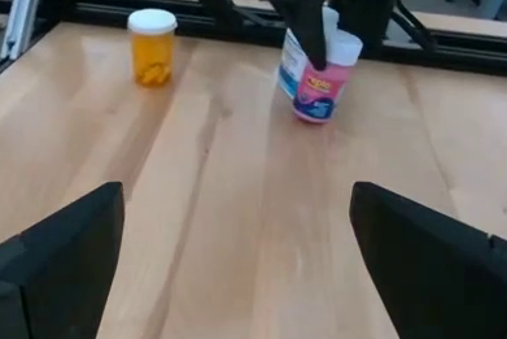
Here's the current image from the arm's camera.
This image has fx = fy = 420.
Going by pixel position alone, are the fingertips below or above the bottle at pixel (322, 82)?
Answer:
below
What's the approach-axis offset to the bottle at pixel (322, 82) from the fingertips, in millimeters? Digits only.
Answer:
248
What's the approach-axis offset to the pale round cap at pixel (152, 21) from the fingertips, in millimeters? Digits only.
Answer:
306
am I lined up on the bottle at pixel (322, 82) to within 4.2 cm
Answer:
no
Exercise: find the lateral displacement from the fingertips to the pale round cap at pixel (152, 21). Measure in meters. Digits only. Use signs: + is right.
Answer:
-0.052
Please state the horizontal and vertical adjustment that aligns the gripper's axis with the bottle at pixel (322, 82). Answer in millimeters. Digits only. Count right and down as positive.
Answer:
95, 34
